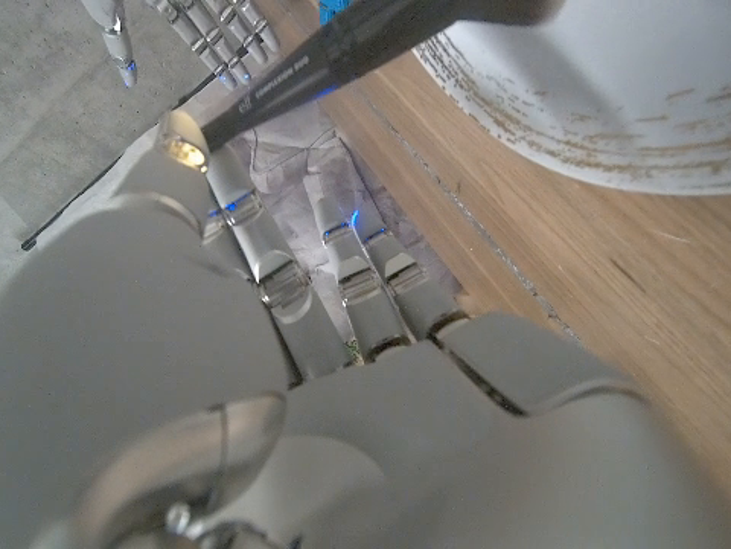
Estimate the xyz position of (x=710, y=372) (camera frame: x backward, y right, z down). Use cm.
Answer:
(-19.6, 17.5, 4.7)

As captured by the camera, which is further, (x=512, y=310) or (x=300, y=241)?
(x=300, y=241)

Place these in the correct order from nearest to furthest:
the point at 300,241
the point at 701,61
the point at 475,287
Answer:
1. the point at 701,61
2. the point at 475,287
3. the point at 300,241

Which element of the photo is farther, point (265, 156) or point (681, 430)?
point (265, 156)

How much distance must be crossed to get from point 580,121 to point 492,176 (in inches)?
4.59

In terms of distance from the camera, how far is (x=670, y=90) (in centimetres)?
11.7

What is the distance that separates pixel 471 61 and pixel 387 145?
290 millimetres

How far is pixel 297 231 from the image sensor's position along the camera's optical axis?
2.288ft

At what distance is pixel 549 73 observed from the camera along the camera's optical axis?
154 millimetres

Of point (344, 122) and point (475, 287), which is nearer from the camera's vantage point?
point (475, 287)

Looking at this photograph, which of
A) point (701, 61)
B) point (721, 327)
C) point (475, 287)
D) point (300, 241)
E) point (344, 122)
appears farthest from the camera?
point (300, 241)

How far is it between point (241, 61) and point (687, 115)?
0.408 meters

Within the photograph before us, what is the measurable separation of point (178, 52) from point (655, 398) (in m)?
1.010

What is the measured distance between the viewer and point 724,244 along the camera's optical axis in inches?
5.64

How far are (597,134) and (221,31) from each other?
38.0cm

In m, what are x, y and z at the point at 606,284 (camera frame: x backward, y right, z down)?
(-0.227, 0.145, 0.006)

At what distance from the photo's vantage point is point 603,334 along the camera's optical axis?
27.1 centimetres

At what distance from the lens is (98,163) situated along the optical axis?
846mm

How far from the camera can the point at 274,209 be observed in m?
0.717

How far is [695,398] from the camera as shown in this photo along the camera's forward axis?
221 millimetres

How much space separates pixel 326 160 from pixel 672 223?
637 millimetres

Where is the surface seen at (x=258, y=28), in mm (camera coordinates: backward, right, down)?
(-363, -118, -245)

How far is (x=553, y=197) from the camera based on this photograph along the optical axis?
21.9cm
